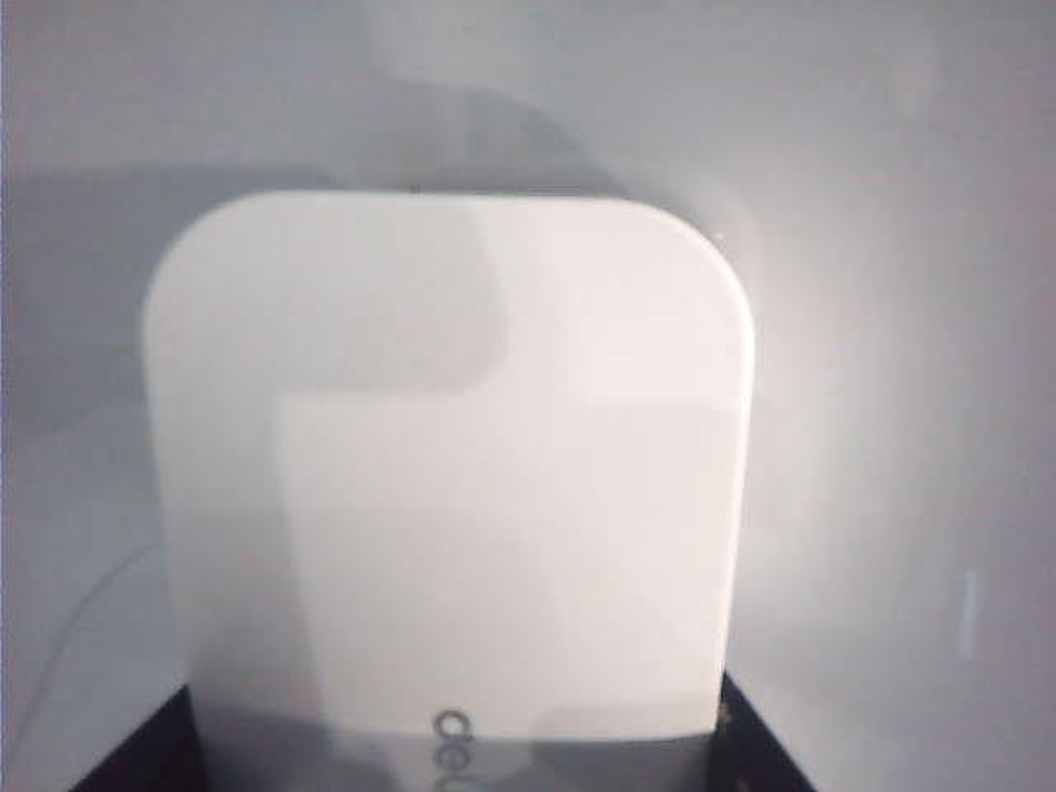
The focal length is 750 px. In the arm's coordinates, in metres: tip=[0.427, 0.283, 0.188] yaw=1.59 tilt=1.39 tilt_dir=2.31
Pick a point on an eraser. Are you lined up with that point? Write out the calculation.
Eraser: at (447, 479)
Spot straight below the gripper: (467, 685)
Error right in the picture ≈ -0.021 m
Error up in the picture ≈ 0.024 m
Picture right, in the arm's axes = (cos(yaw), sin(yaw)) = (cos(1.59), sin(1.59)) = (-0.019, 1.000)
Picture up, in the arm's axes = (-sin(yaw), cos(yaw)) = (-1.000, -0.019)
Move = error right × picture right + error up × picture up = -0.021 × (-0.019, 1.000) + 0.024 × (-1.000, -0.019) = (-0.024, -0.021) m
New position = tip + move = (0.427, 0.283) + (-0.024, -0.021) = (0.403, 0.262) m
Distance to move = √((-0.024)² + (-0.021)²) = 0.032 m
Lined up (within 0.02 m)? 0.032 ≥ 0.02, so no
